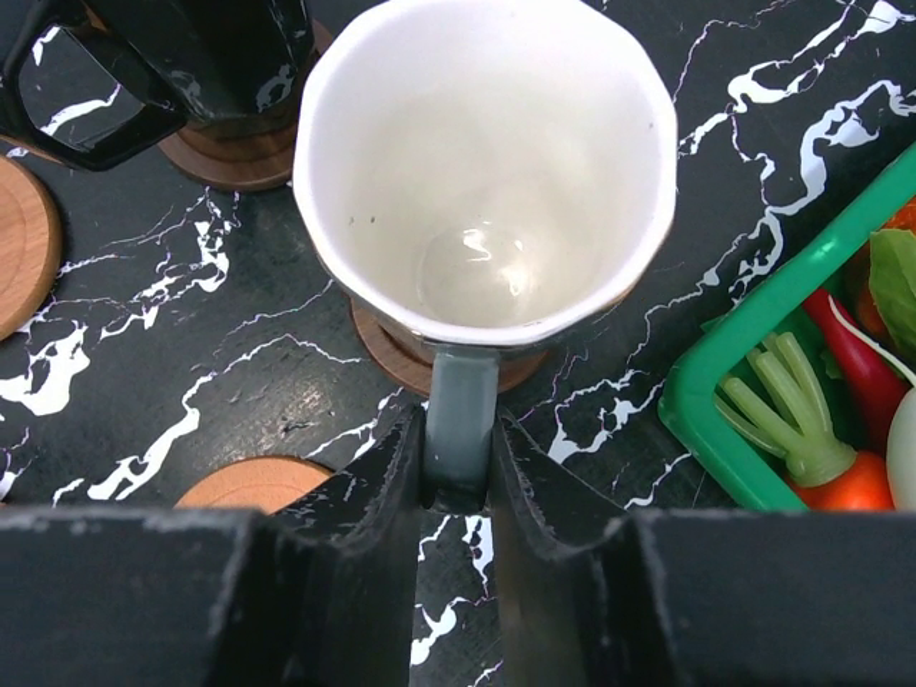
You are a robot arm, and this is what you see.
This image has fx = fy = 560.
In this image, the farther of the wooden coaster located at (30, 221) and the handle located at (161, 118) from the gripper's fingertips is the wooden coaster.
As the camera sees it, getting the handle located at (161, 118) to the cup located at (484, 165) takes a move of 4.4 in right, 1.3 in down and 1.8 in back.
